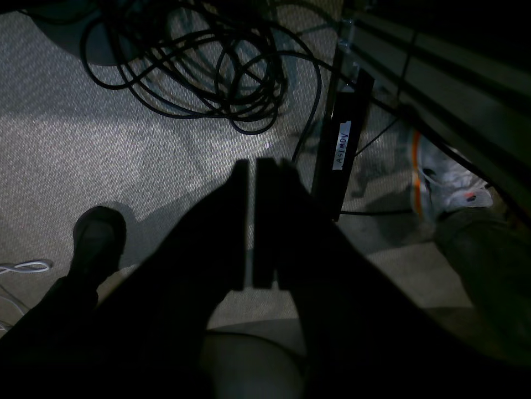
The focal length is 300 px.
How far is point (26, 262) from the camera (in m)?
0.923
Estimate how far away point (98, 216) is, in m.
0.775
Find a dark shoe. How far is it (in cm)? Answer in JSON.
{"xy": [103, 218], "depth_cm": 77.5}
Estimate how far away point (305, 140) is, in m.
0.679
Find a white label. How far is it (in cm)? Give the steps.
Position in the image: (344, 132)
Edges: (337, 169), (346, 122)
Apparent size = √((346 - 337)² + (169 - 122)²) = 48 px
Real size ≈ 10.1 cm
Distance from the camera = focal length × real size / apparent size = 300 × 10.1 / 48 = 63.1 cm
